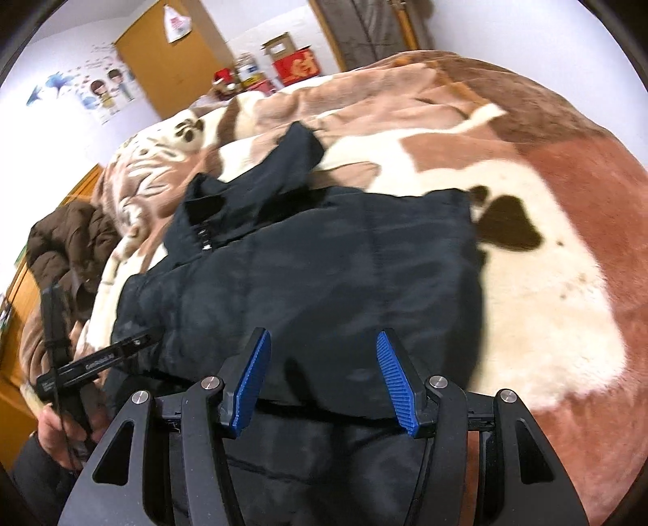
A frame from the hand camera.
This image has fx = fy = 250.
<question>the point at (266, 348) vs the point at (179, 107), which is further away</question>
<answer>The point at (179, 107)</answer>
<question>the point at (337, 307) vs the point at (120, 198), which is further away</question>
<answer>The point at (120, 198)</answer>
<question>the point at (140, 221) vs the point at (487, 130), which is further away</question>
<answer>The point at (140, 221)</answer>
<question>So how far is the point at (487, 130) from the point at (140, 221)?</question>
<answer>0.826 metres</answer>
